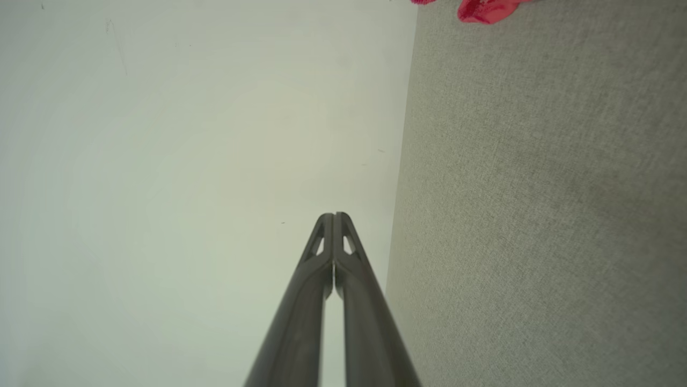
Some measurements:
From the camera's viewpoint, is point 61,248 closer in than point 210,61? Answer yes or no.
No
From the camera's viewpoint, is point 88,224 closer in than point 182,57? Answer yes or no.
No
How far back from the lens is point 213,87? Report lengths in inches. A rough figure will do.
15
How far away does point 233,118 sit from the point where this was shot? Report lengths in inches. A rough figure will do.
16
Camera-to-point 240,57 range? Report lengths in inches. A rough figure will do.
15
Please compute the straight-line distance between point 233,118 and point 61,248. Report lengths in inches. A rough figure will do.
15
